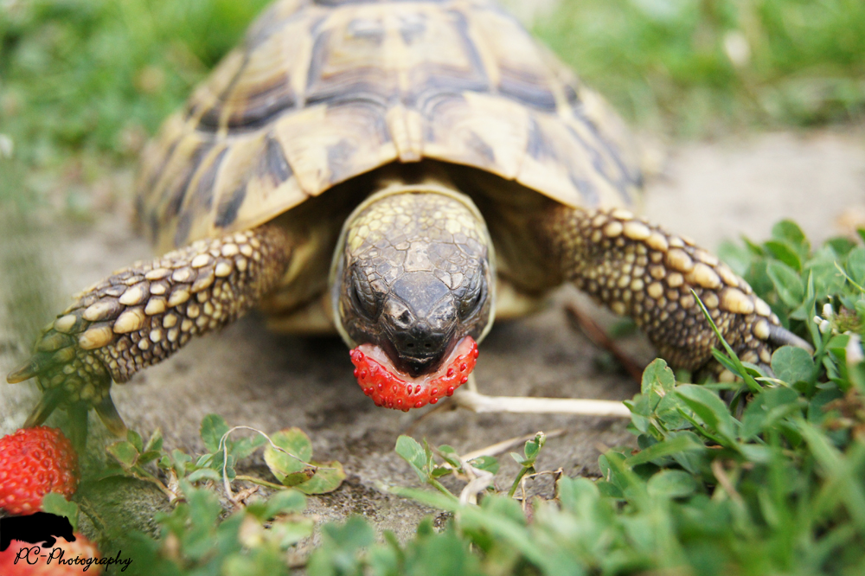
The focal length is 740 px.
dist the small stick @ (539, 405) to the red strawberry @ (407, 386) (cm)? 3.2 centimeters
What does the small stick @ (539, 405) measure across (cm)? 0.4 centimeters
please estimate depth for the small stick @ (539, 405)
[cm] 17.7 centimeters
